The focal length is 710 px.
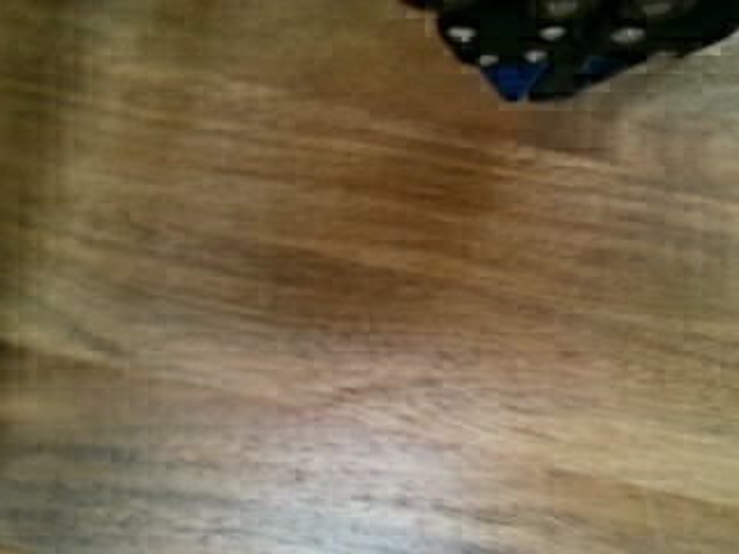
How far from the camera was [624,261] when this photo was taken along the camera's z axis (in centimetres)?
19.8

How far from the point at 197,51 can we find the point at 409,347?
4.11 inches

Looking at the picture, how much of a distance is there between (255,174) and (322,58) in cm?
4.0

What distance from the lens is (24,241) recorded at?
196 millimetres

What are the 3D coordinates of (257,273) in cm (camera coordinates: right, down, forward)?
(-3.1, -0.1, 19.6)

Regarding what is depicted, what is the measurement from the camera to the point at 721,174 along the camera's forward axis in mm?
203

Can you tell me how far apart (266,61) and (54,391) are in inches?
4.23

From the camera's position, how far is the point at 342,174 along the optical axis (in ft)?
0.661

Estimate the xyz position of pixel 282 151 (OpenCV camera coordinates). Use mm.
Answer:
(-25, -36, 202)

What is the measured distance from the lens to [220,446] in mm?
188

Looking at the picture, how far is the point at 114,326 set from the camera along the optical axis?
7.59 inches

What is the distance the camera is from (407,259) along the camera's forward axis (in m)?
0.198

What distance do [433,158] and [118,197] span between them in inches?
3.47

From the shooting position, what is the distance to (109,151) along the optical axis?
201mm

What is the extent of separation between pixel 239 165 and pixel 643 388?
0.127 meters

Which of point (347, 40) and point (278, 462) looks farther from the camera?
point (347, 40)

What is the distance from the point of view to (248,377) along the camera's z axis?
19.1 cm

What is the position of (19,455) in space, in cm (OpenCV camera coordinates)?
(-8.9, 4.6, 18.6)
